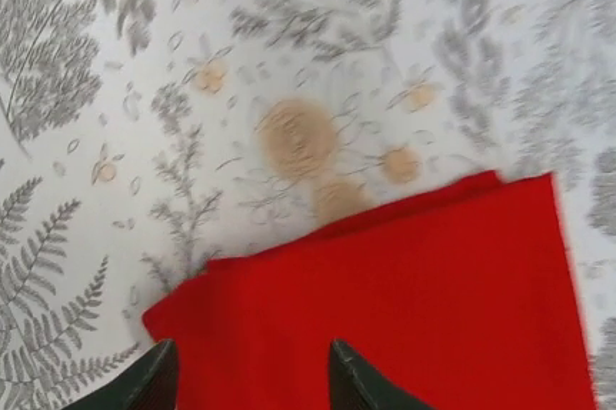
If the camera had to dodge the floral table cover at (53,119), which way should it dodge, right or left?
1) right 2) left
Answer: 1) right
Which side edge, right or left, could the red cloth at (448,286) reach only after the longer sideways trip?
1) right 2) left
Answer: 2) left
